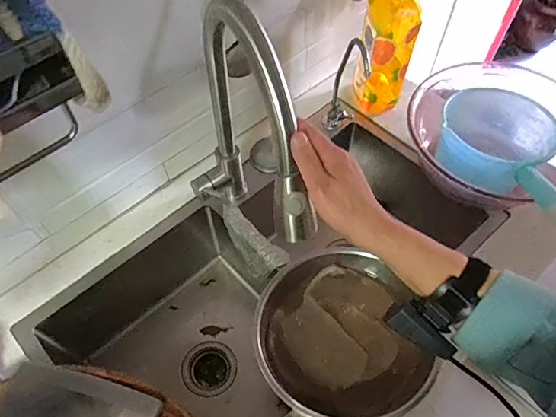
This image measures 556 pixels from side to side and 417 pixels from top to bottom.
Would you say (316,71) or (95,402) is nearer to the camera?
(95,402)

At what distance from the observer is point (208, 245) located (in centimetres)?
92.9

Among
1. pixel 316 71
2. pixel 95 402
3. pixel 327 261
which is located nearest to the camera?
pixel 95 402

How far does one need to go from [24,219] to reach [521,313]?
66.0 centimetres

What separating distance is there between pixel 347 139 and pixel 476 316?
0.611 meters

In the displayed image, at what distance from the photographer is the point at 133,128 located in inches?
26.37

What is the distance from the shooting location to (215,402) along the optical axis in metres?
0.790

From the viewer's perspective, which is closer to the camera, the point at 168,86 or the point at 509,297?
the point at 509,297

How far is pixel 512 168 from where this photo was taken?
2.183ft

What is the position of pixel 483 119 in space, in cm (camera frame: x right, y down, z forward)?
(37.0, -15.4, 80.7)

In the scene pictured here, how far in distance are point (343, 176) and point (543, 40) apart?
1525 millimetres

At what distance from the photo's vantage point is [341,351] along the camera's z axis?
0.598m

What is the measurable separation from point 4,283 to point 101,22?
44.6 centimetres

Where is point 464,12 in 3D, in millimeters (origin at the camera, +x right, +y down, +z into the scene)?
(693, -714, 1709)

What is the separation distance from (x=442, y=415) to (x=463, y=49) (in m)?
1.368

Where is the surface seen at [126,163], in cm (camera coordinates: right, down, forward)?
(-24.7, -6.9, 70.0)

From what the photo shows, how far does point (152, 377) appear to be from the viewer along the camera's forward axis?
2.587 ft

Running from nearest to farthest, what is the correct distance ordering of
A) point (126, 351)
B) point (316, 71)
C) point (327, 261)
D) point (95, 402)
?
point (95, 402) < point (327, 261) < point (126, 351) < point (316, 71)

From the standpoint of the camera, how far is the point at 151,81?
25.49 inches

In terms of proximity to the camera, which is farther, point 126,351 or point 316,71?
point 316,71

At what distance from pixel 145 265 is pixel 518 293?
27.34 inches

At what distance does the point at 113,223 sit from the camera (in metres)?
0.766

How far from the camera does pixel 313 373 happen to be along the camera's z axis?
0.586 m
